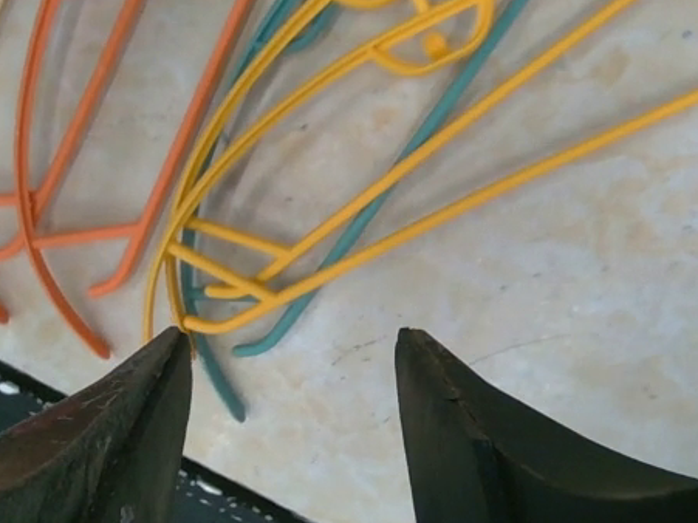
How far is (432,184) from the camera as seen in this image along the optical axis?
1.122 feet

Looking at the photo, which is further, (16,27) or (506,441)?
(16,27)

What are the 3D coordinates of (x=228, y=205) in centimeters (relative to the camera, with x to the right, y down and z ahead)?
(-6.4, -3.0, 35.0)

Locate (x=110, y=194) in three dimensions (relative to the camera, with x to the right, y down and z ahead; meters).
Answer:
(-0.128, -0.036, 0.353)

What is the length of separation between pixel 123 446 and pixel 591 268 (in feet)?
0.959

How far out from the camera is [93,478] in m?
0.080

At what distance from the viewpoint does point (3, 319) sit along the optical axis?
1.174ft

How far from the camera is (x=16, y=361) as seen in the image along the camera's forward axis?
364mm

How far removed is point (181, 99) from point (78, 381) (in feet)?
0.538

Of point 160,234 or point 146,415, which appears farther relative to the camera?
point 160,234

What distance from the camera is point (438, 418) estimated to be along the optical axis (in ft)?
0.340

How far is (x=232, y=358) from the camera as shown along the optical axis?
1.167ft

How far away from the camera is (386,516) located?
0.357 metres

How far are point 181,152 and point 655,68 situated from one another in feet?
0.786

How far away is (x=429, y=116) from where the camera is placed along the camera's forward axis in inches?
13.19

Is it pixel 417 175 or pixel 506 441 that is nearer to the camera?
pixel 506 441

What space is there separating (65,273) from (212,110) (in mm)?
120
